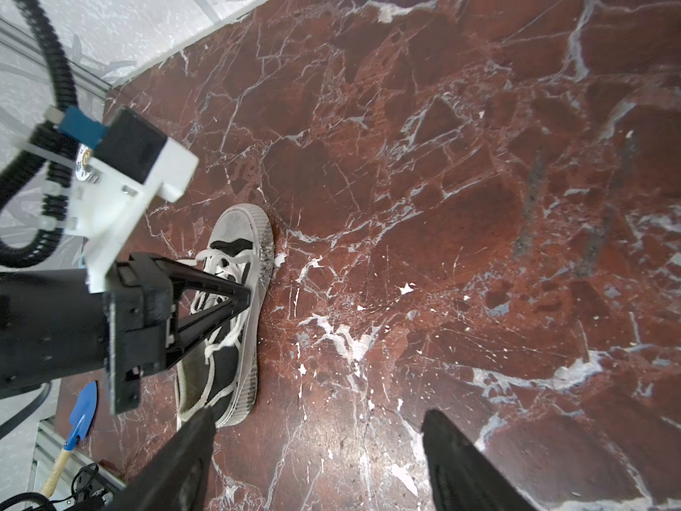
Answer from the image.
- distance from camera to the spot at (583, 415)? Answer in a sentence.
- Seen from the camera, the spot at (583, 415) lies at a depth of 0.223 metres.
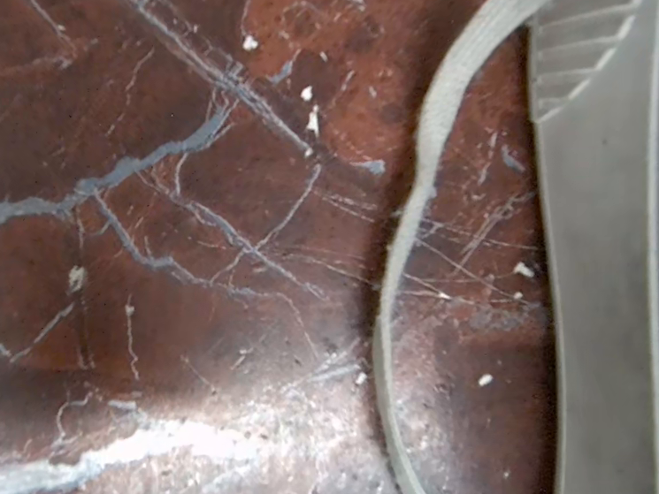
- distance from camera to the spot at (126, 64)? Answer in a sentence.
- Seen from the camera, the spot at (126, 64) lies at a depth of 0.114 metres.
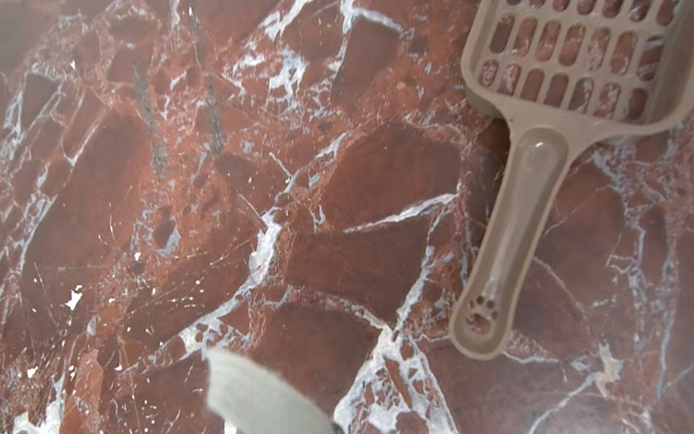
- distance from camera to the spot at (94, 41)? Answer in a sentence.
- Seen from the camera, the spot at (94, 41) lies at a depth of 0.271 metres.
